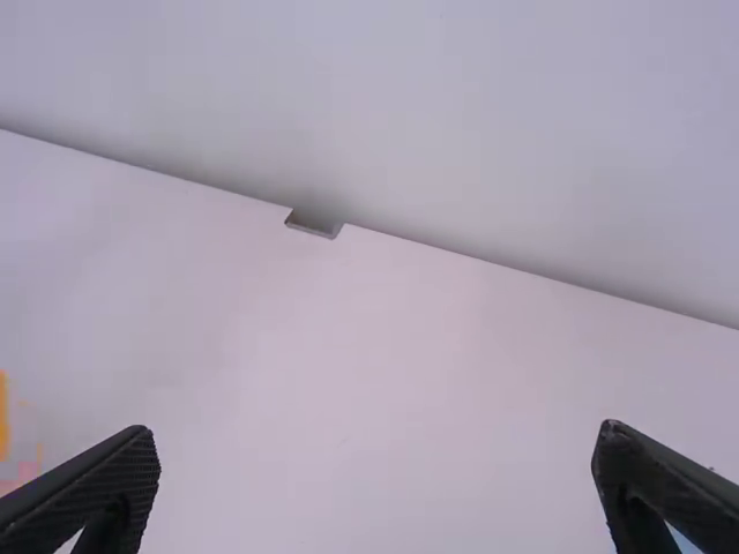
If I'm looking through this camera, how far away is the spot at pixel (322,128), in cm? Format: JSON
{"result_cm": 47.4}

The spot at pixel (619,136) is less than 71 cm from camera, true? Format: JSON
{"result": true}

How far away from the viewer does the spot at pixel (109,305) sit, in cm? Format: JSON
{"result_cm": 43.4}

which one is more distant the spot at pixel (464,468) or the spot at pixel (284,172)
Format: JSON
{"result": "spot at pixel (284,172)"}

What's the camera depth reading for the spot at pixel (527,414), in cm? Format: JSON
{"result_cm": 38.1}

What's the distance between the spot at pixel (322,128) and the spot at pixel (464,468), in cm? Format: JSON
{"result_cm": 35.1}

How much distance separates the camera from the spot at pixel (45,424), in cm? Format: JSON
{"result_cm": 35.6}

Please estimate how far the spot at pixel (527,414) lies from the spot at pixel (619,136). Measure in cm. Format: JSON
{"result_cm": 24.8}

